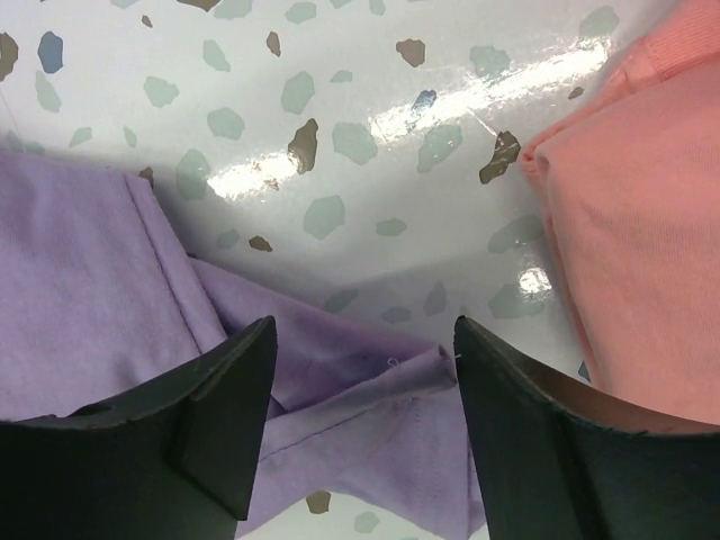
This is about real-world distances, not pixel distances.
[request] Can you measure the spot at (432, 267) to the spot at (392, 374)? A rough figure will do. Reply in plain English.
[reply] From the spot at (432, 267) to the spot at (392, 374) it is 0.04 m.
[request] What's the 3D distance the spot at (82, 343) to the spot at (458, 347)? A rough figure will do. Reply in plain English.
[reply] From the spot at (82, 343) to the spot at (458, 347) it is 0.13 m.
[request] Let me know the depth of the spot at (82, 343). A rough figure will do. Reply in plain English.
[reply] Along the camera's viewing axis, the spot at (82, 343) is 0.15 m out.
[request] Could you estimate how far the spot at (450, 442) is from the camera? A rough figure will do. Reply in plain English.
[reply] The scene depth at the spot at (450, 442) is 0.19 m.
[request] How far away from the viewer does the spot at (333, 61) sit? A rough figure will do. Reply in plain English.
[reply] The spot at (333, 61) appears at a camera distance of 0.16 m.
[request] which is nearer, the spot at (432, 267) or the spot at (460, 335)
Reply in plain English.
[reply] Between the spot at (432, 267) and the spot at (460, 335), the lens is nearest to the spot at (460, 335).
